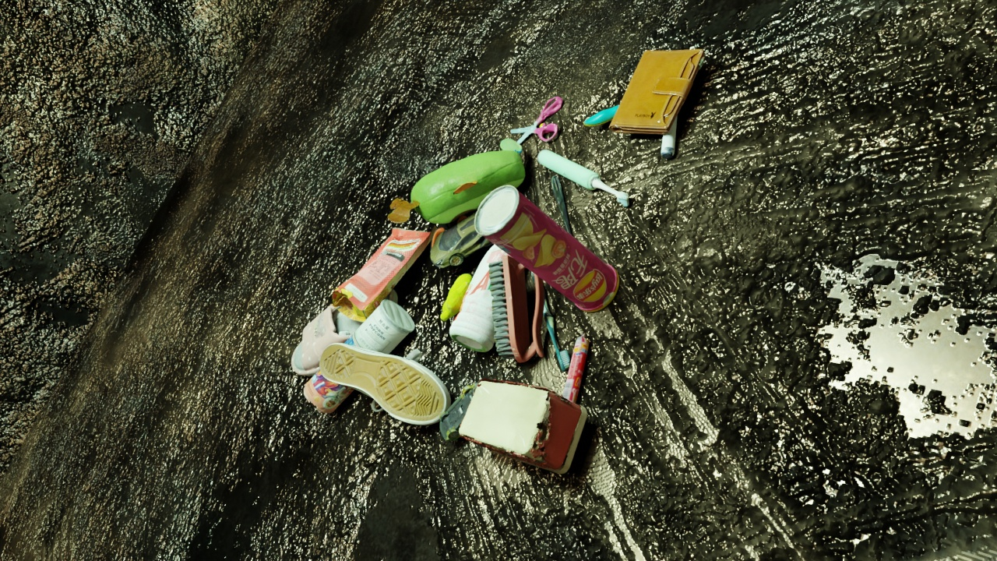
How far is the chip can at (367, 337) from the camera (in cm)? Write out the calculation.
Edge pixels: (403, 309), (314, 405)
True size across the view: about 22.3 cm
Size in pixels = sqrt((403 - 314)^2 + (405 - 309)^2) = 131 px
Focal length: about 710 px
Distance = focal length * true size / size in pixels = 710 * 22.3 / 131 = 120.9 cm
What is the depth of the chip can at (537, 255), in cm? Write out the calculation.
Edge pixels: (483, 200), (614, 298)
True size across the view: about 20.5 cm
Size in pixels = sqrt((614 - 483)^2 + (298 - 200)^2) = 164 px
Distance = focal length * true size / size in pixels = 710 * 20.5 / 164 = 88.8 cm
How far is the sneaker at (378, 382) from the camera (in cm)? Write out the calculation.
Edge pixels: (327, 346), (444, 413)
True size across the view: about 20.8 cm
Size in pixels = sqrt((444 - 327)^2 + (413 - 346)^2) = 135 px
Distance = focal length * true size / size in pixels = 710 * 20.8 / 135 = 109.4 cm
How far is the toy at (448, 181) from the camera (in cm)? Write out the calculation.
Edge pixels: (387, 218), (522, 147)
True size across the view: about 24.9 cm
Size in pixels = sqrt((522 - 387)^2 + (218 - 147)^2) = 153 px
Distance = focal length * true size / size in pixels = 710 * 24.9 / 153 = 115.5 cm
